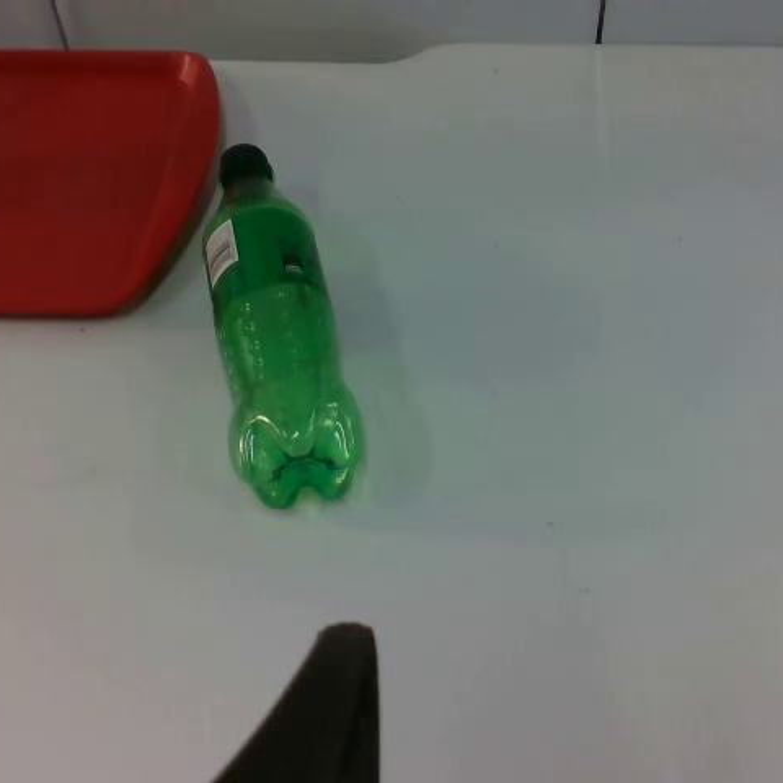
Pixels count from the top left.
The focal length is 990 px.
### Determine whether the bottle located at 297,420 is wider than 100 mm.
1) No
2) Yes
1

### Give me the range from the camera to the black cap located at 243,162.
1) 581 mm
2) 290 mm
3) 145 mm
1

